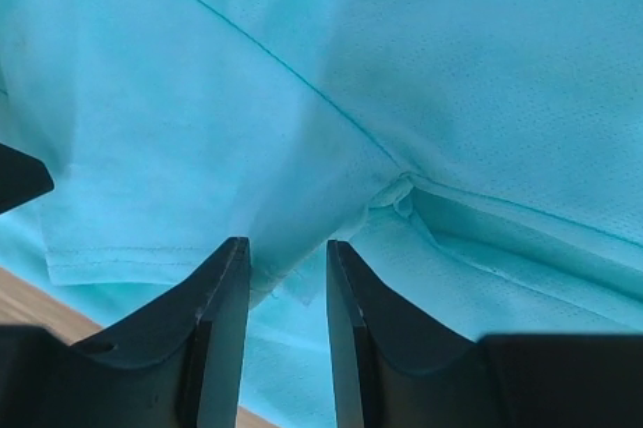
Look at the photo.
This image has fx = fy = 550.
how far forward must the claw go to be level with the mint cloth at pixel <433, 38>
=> 0.046m.
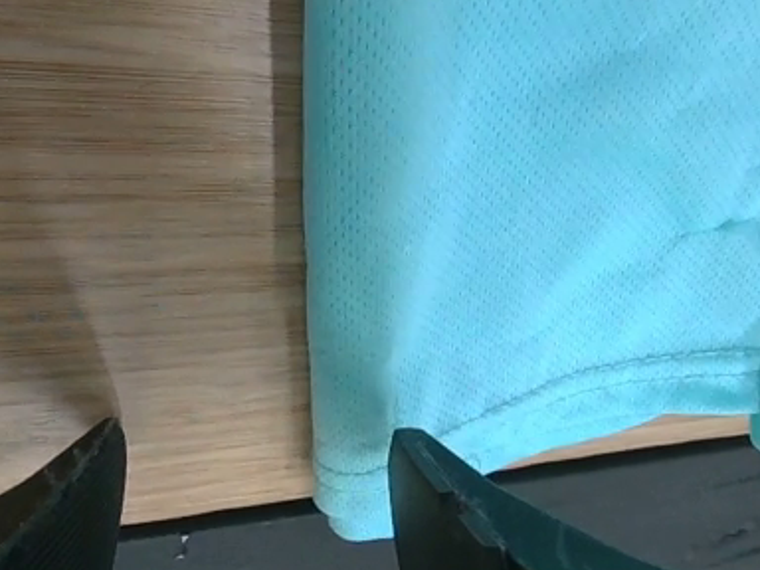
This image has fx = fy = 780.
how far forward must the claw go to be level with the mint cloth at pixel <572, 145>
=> 0.031m.
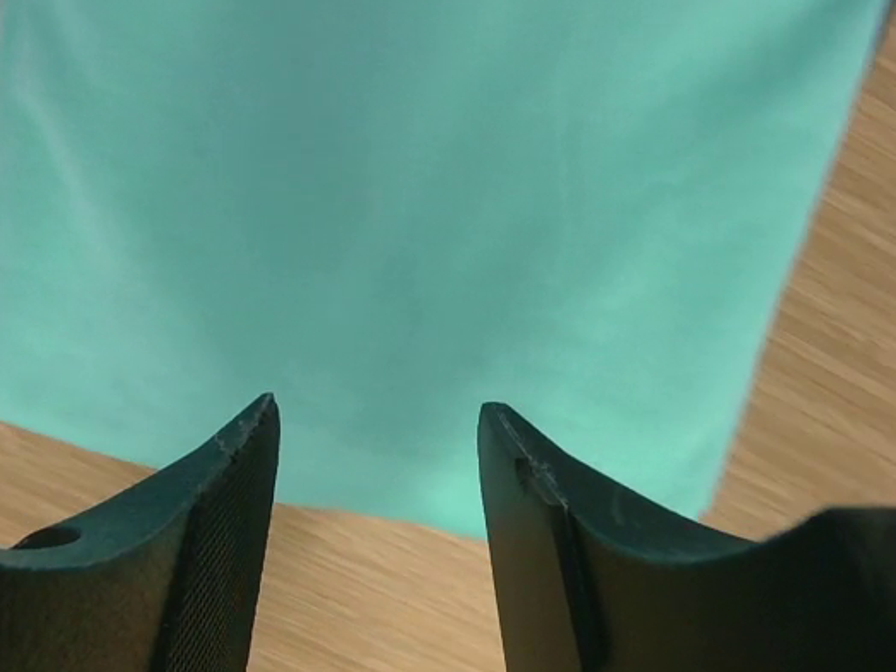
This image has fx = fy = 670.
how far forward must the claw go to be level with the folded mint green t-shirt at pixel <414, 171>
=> 0.084m.
